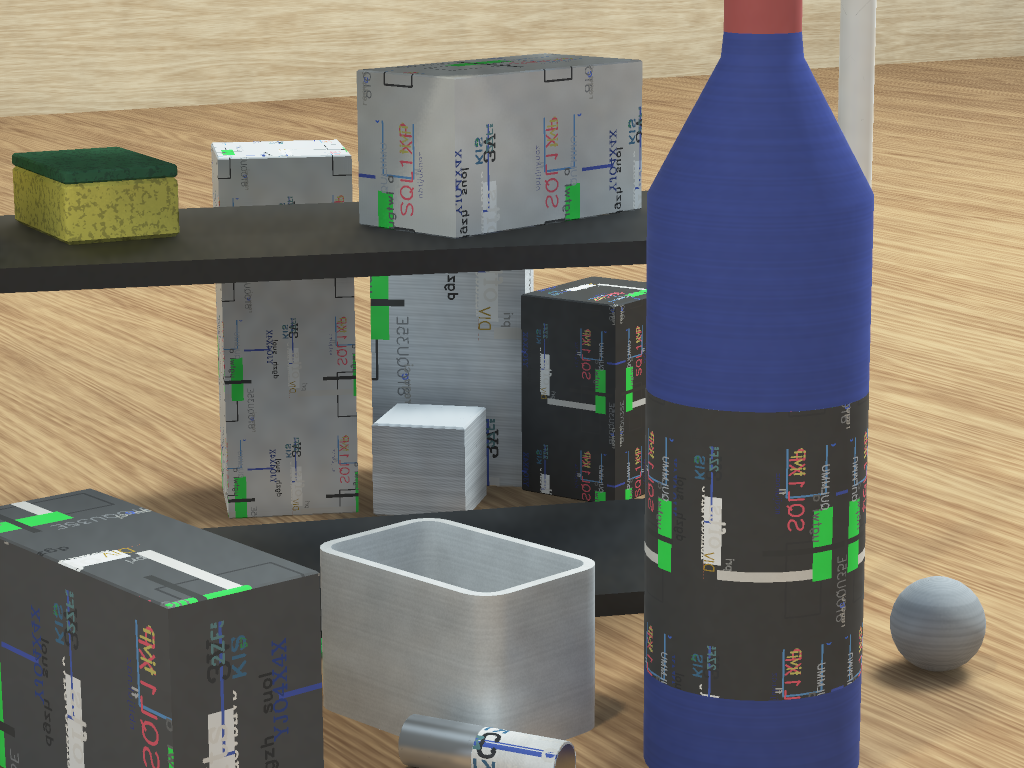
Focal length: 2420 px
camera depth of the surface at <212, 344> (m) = 1.84
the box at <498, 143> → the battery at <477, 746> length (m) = 0.33
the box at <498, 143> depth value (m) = 1.16
